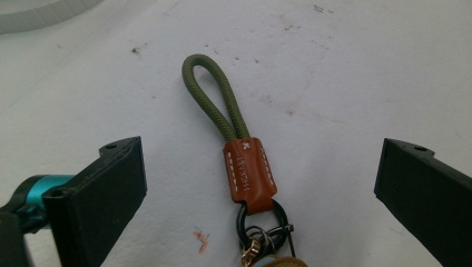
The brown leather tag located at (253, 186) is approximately 2 centimeters in width.
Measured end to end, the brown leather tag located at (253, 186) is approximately 4 centimeters.
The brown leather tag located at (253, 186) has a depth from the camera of 12 centimeters.
